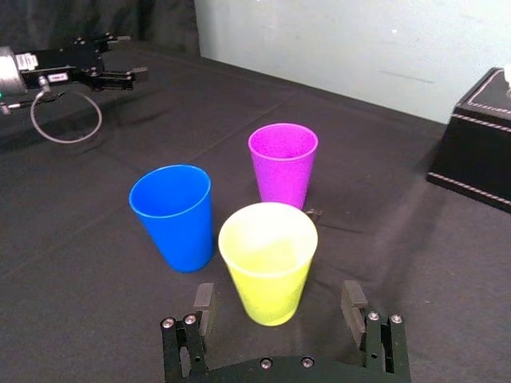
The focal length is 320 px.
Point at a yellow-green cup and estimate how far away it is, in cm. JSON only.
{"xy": [268, 238], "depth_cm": 24.2}
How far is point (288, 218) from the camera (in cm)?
22.7
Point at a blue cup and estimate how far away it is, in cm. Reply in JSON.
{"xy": [171, 199], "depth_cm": 28.7}
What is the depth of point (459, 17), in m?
0.586
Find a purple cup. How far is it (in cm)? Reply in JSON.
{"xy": [283, 148], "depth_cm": 33.3}
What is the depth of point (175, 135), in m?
0.472
